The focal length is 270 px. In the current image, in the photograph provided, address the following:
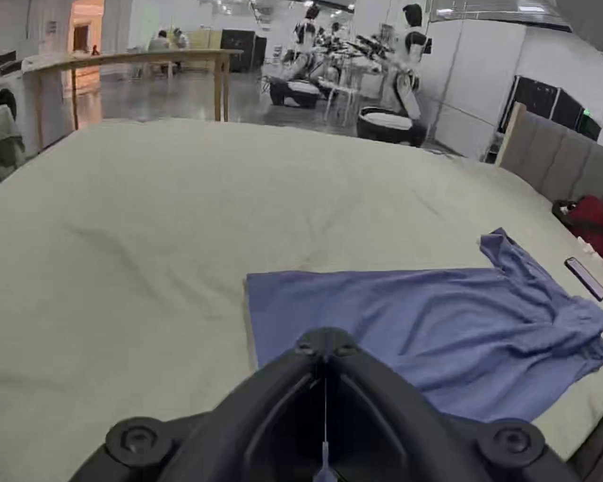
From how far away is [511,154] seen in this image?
105.2 centimetres

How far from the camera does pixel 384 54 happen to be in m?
1.874

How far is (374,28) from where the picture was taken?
14.034 feet

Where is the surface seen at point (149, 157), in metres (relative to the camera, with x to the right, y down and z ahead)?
(-0.416, -0.214, 0.633)

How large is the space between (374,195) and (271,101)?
381.5 centimetres

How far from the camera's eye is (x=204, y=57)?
1352mm

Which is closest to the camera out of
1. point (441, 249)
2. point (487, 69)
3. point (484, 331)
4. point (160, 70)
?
point (484, 331)

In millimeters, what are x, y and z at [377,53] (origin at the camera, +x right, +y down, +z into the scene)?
(642, -1629, 1879)

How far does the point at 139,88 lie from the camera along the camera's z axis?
4309 millimetres

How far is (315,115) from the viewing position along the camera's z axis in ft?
10.840

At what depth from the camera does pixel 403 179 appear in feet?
2.410

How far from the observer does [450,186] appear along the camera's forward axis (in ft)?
2.497

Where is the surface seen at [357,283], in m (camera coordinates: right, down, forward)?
(0.077, 0.059, 0.366)

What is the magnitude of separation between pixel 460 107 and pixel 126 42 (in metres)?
6.968

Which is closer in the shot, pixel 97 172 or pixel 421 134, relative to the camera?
pixel 97 172

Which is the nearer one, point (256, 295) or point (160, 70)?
point (256, 295)

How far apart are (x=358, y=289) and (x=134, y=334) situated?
28.8cm

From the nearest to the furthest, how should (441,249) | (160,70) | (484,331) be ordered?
(484,331), (441,249), (160,70)

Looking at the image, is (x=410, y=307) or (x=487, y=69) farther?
(x=487, y=69)

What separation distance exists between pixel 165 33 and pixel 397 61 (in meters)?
5.620

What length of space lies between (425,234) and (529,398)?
14.44 inches

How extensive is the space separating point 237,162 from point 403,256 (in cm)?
47.4

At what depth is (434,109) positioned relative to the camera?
9.991ft
